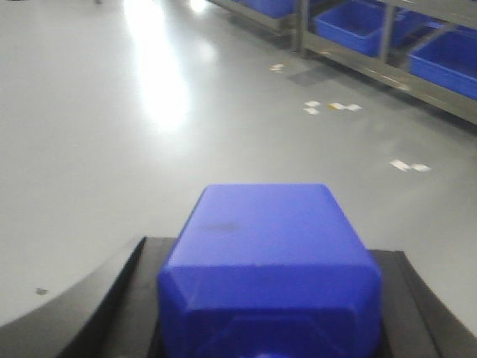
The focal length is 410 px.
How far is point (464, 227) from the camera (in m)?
1.509
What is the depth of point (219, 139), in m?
2.001
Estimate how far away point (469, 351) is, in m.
0.081
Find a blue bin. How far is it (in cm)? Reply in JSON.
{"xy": [270, 281], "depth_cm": 8.7}
